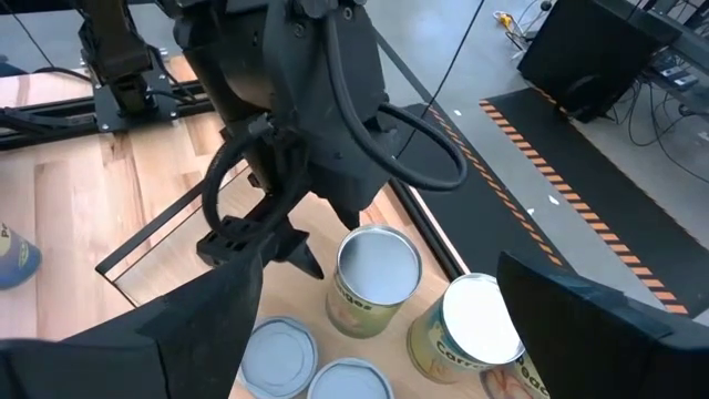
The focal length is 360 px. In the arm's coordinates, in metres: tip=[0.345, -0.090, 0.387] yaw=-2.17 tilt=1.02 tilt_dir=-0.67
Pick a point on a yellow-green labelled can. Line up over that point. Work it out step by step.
Yellow-green labelled can: pixel (378, 275)
Where the gripper would land: (331, 387)
Error right in the picture ≈ 0.029 m
Error up in the picture ≈ 0.072 m
Picture right, in the arm's axes = (cos(yaw), sin(yaw)) = (cos(-2.17), sin(-2.17)) = (-0.564, -0.826)
Picture up, in the arm's axes = (-sin(yaw), cos(yaw)) = (0.826, -0.564)
Move = error right * picture right + error up * picture up = 0.029 * (-0.564, -0.826) + 0.072 * (0.826, -0.564) = (0.043, -0.065) m
Target = tip + move = (0.345, -0.090) + (0.043, -0.065) = (0.388, -0.155) m
Distance to move = sqrt(0.043^2 + (-0.065)^2) = 0.078 m
Already lined up (within 0.02 m)? 0.078 >= 0.02, so no
